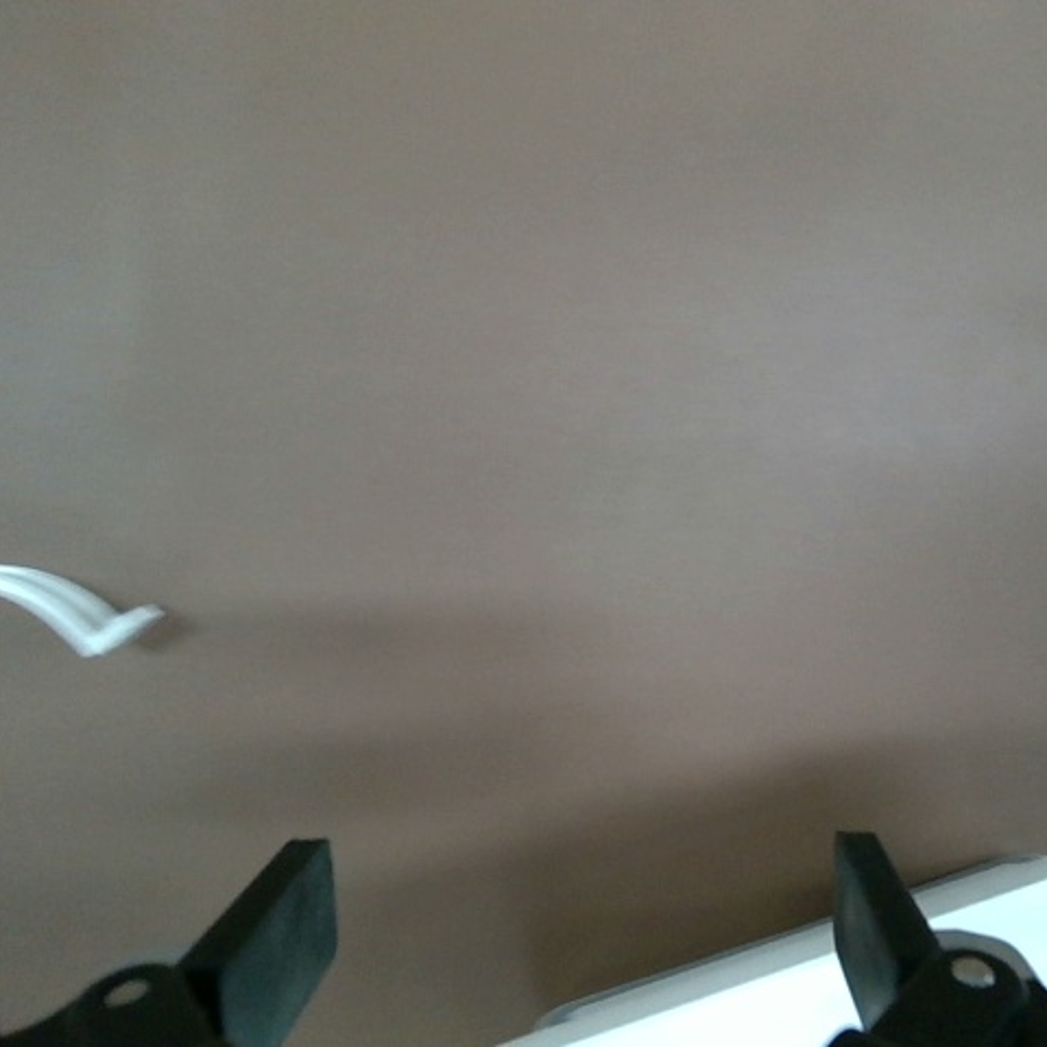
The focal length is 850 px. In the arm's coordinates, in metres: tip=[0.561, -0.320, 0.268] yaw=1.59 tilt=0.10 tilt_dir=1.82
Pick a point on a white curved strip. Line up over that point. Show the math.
White curved strip: pixel (75, 611)
Spot straight below the gripper: (570, 619)
Offset right in the picture ≈ -0.237 m
Offset up in the picture ≈ 0.015 m
Picture right, in the arm's axes = (cos(yaw), sin(yaw)) = (cos(1.59), sin(1.59)) = (-0.019, 1.000)
Picture up, in the arm's axes = (-sin(yaw), cos(yaw)) = (-1.000, -0.019)
Move = offset right · picture right + offset up · picture up = -0.237 · (-0.019, 1.000) + 0.015 · (-1.000, -0.019) = (-0.010, -0.237) m
Goal = tip + move = (0.561, -0.320) + (-0.010, -0.237) = (0.551, -0.557) m
Length of the move = √((-0.010)² + (-0.237)²) = 0.237 m
Lined up to begin with (within 0.02 m)? 0.237 ≥ 0.02, so no
